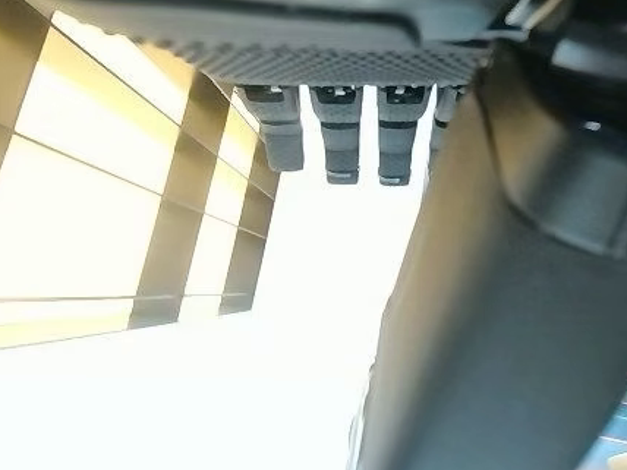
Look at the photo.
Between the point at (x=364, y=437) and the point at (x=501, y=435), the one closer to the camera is the point at (x=501, y=435).
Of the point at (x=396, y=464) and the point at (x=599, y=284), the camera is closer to the point at (x=599, y=284).
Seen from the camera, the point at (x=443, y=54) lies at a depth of 58 mm.
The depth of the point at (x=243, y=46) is 62 mm.
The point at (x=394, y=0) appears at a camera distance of 47 mm.
